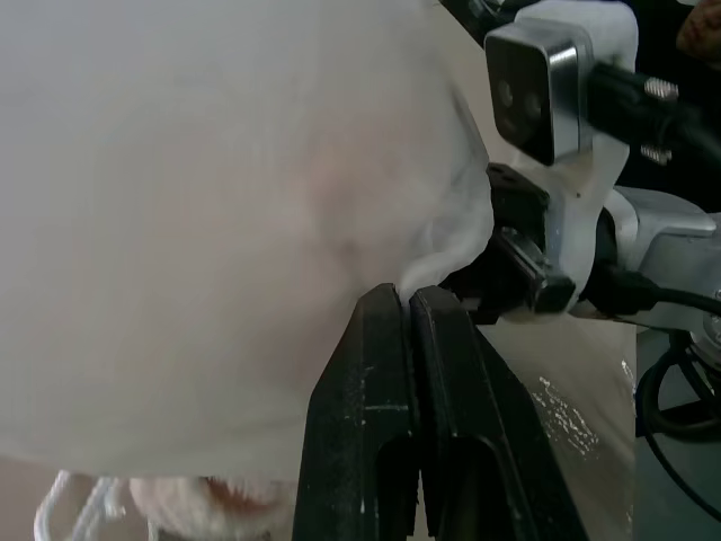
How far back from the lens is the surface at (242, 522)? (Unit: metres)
0.134 metres
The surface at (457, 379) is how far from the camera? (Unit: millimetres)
63 millimetres
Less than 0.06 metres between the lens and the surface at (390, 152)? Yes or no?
no
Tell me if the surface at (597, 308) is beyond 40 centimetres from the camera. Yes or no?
no
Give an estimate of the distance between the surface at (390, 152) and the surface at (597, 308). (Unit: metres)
0.123 metres
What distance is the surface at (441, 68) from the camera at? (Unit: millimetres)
130 millimetres
